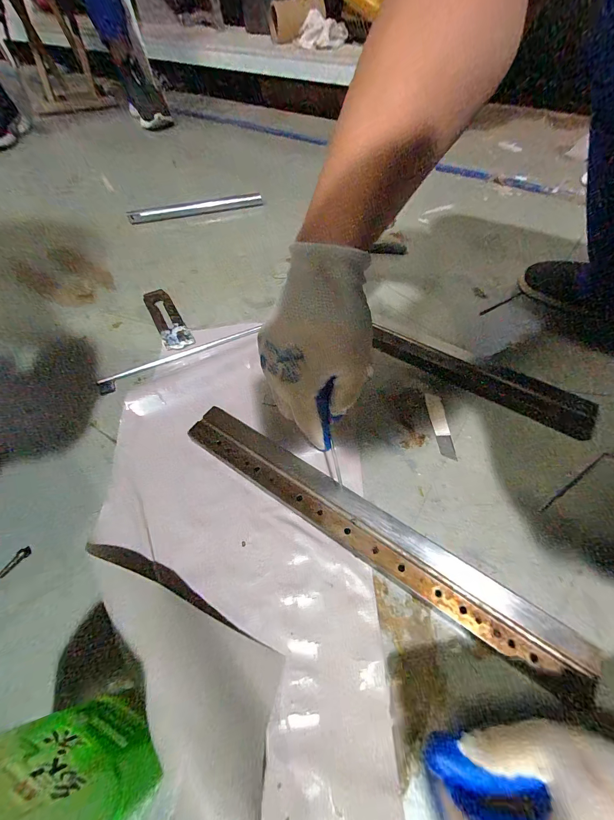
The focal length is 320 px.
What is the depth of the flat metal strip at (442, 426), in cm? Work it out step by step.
Endpoints: (430, 393), (449, 459)
Actual span ~ 8.9 cm
Span in pixels = sqrt((449 - 430)**2 + (459 - 393)**2) = 69 px
Depth = focal length * actual span / span in pixels = 320 * 8.9 / 69 = 41.3 cm
